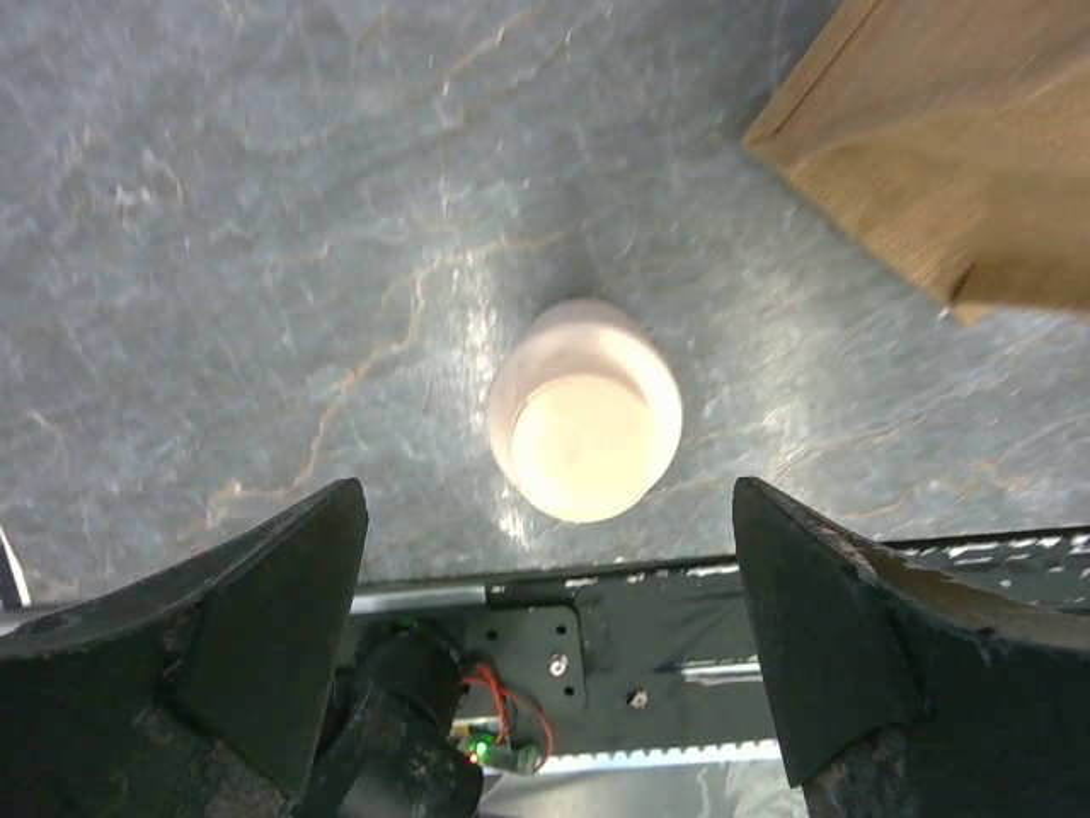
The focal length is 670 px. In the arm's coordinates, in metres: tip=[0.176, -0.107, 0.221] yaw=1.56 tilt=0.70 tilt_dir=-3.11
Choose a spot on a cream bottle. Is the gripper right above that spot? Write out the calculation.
Cream bottle: pixel (585, 409)
Where the gripper would land: (553, 441)
Gap right in the image ≈ 0.009 m
Gap up in the image ≈ 0.009 m
Image right, in the arm's axes = (cos(yaw), sin(yaw)) = (cos(1.56), sin(1.56)) = (0.011, 1.000)
Image up, in the arm's axes = (-sin(yaw), cos(yaw)) = (-1.000, 0.011)
Move = gap right × image right + gap up × image up = 0.009 × (0.011, 1.000) + 0.009 × (-1.000, 0.011) = (-0.009, 0.009) m
Goal = tip + move = (0.176, -0.107) + (-0.009, 0.009) = (0.167, -0.098) m
Length of the move = √((-0.009)² + 0.009²) = 0.013 m
Lined up (within 0.02 m)? 0.013 < 0.02, so yes
